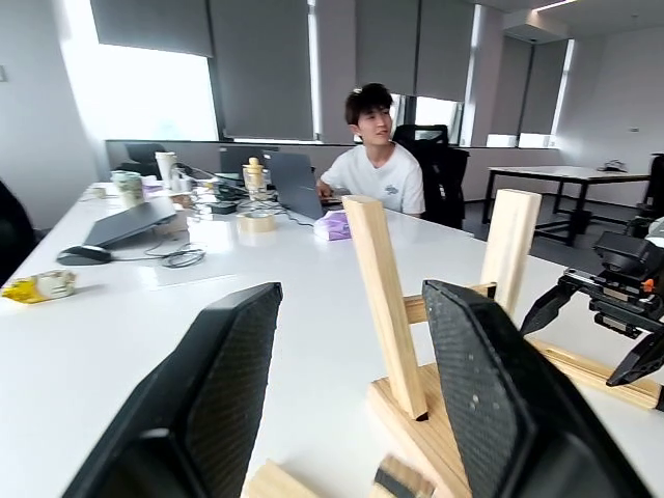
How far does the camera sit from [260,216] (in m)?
0.997

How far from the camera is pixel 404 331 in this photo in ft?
0.881

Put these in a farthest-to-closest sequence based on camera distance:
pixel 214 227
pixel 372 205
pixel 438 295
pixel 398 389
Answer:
pixel 214 227
pixel 398 389
pixel 372 205
pixel 438 295

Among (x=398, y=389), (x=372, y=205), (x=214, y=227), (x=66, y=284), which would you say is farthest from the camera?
(x=214, y=227)

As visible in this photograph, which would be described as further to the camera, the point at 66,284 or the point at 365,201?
the point at 66,284

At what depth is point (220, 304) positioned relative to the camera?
0.246 ft

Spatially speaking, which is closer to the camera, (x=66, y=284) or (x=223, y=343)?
(x=223, y=343)

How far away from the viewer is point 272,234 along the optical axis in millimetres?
978

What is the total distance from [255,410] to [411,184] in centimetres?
128.0

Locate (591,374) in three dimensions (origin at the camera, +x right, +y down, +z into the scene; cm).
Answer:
(30.4, 12.8, 38.4)

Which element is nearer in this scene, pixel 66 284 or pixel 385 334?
pixel 385 334

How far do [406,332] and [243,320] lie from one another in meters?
0.217

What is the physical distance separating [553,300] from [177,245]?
2.799 feet

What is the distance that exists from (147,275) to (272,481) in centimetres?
56.8

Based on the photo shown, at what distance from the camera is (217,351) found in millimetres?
61

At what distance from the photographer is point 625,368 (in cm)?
24.9

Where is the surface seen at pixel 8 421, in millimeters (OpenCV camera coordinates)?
(-352, 161, 324)

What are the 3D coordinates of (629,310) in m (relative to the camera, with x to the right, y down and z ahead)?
(0.252, 0.036, 0.276)

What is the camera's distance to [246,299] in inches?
3.11

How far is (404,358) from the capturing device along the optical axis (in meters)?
0.277

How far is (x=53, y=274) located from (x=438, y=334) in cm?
72.7

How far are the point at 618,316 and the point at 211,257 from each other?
0.759 m

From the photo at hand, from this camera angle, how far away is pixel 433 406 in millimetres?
327
